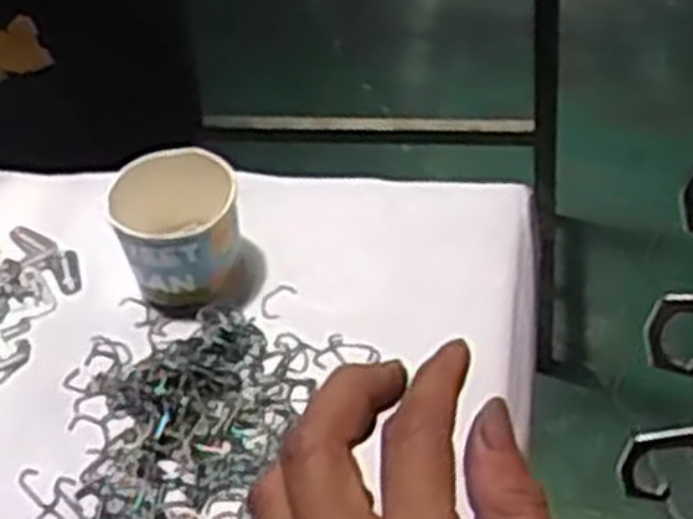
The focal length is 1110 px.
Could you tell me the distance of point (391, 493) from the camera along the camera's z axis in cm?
26.6

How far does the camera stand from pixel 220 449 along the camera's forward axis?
2.259 feet

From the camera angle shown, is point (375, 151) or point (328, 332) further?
point (375, 151)

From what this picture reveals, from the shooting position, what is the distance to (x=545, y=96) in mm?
1915

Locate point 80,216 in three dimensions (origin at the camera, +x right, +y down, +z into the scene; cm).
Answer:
(-21.2, -3.5, 88.5)

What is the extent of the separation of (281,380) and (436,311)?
123mm

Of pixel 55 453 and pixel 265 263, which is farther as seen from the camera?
pixel 265 263

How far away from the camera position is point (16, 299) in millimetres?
822

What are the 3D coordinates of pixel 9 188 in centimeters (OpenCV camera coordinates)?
(-28.2, -6.0, 92.7)

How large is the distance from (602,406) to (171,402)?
4.328ft

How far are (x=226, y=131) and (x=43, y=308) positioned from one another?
1.131 metres

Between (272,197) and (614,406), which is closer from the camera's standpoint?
(272,197)

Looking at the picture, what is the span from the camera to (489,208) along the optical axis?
0.872 meters

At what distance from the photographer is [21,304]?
32.20 inches

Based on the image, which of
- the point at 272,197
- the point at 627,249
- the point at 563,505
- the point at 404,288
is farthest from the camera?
the point at 627,249

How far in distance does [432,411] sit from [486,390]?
0.471 m

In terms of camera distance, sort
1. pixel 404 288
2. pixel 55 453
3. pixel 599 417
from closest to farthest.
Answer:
pixel 55 453 < pixel 404 288 < pixel 599 417

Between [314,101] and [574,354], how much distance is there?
100.7 centimetres

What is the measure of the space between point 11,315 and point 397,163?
46.41 inches

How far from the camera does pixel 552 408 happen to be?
6.200 feet

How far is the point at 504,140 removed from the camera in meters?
1.906

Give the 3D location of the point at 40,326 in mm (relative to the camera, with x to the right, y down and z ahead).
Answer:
(-219, 48, 799)

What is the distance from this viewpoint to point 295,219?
869mm
